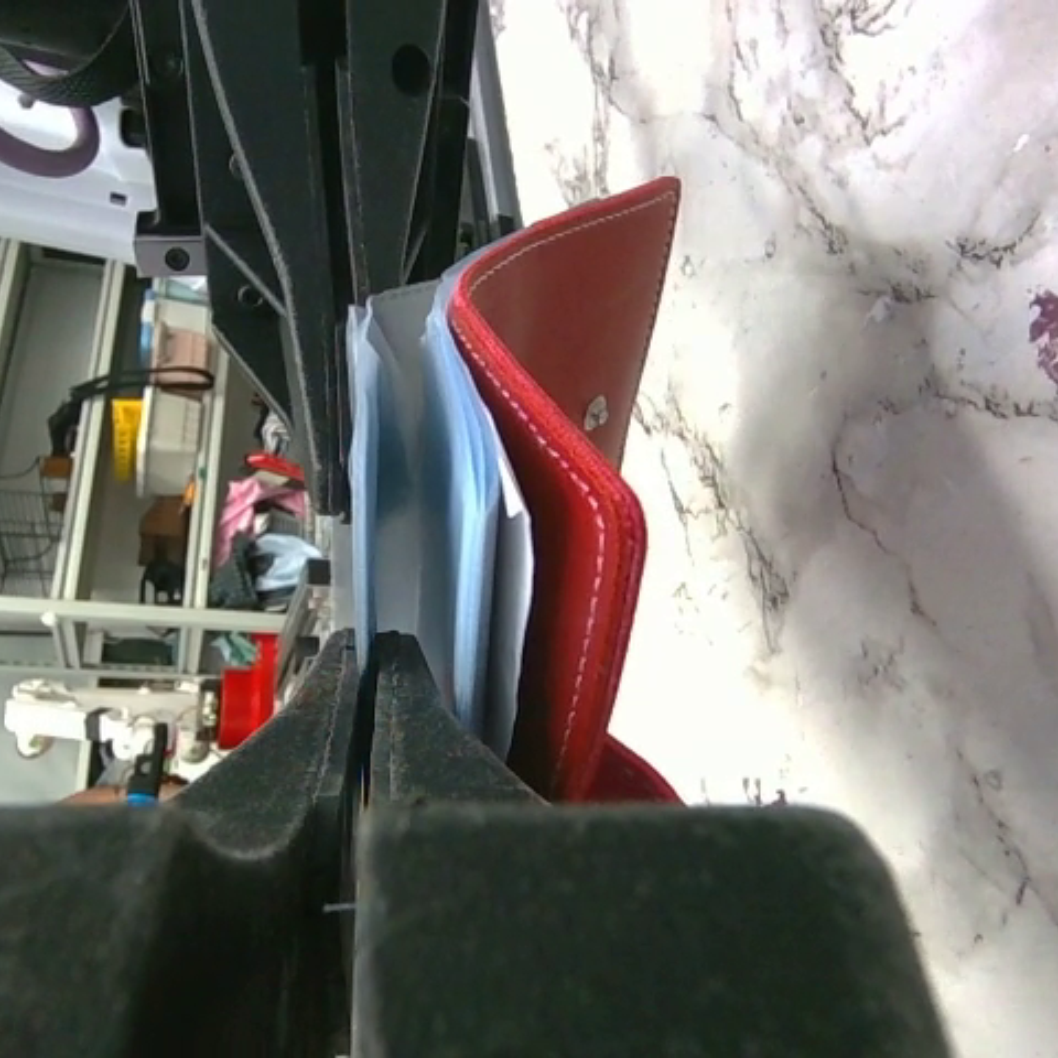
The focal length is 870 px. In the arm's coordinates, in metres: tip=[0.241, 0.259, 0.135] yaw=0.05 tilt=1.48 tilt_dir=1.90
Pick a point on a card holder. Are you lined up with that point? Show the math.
Card holder: at (554, 307)
Where the gripper would land if lowered vertically: (953, 689)
Error right in the image ≈ 0.029 m, ignoring height (the point only appears left of the landing spot because of the viewpoint)
Error up in the image ≈ 0.056 m
Image right, in the arm's axes = (cos(yaw), sin(yaw)) = (cos(0.05), sin(0.05)) = (0.999, 0.050)
Image up, in the arm's axes = (-sin(yaw), cos(yaw)) = (-0.050, 0.999)
Move = error right · image right + error up · image up = 0.029 · (0.999, 0.050) + 0.056 · (-0.050, 0.999) = (0.026, 0.057) m
Target = tip + move = (0.241, 0.259) + (0.026, 0.057) = (0.267, 0.316) m
Distance to move = √(0.026² + 0.057²) = 0.063 m
Lined up (within 0.02 m)? 0.063 ≥ 0.02, so no
